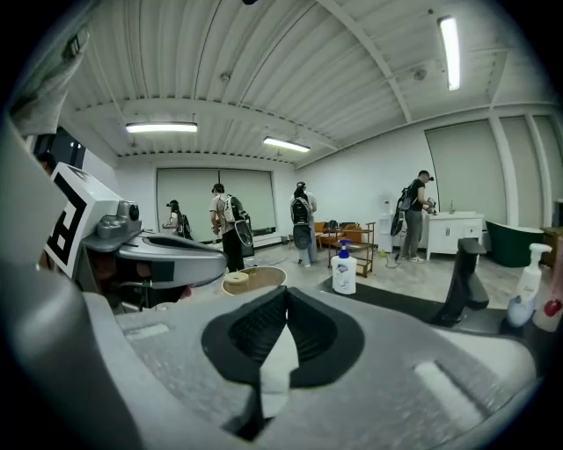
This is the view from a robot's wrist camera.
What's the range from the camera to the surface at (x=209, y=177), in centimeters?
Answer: It's 359 centimeters away.
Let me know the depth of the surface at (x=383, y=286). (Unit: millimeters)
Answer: Roughly 1452 millimeters from the viewpoint.
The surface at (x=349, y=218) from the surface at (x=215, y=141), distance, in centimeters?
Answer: Roughly 407 centimeters.
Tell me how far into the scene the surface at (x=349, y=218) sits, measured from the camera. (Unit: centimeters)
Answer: 355 centimeters or so.
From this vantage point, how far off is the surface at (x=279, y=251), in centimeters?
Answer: That's 377 centimeters.
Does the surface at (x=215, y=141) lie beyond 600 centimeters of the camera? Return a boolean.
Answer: False
